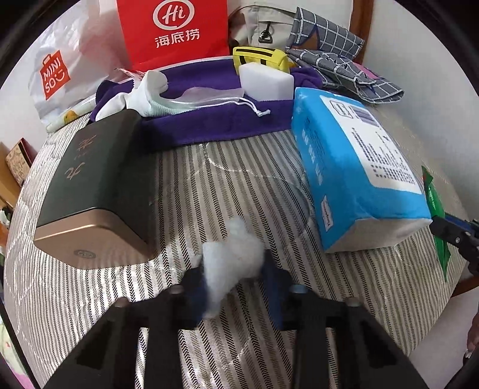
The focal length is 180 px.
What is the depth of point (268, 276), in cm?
9.4
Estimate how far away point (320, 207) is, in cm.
13.0
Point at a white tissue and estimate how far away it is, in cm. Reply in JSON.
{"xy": [232, 259], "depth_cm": 10.1}
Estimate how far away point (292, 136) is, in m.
0.20
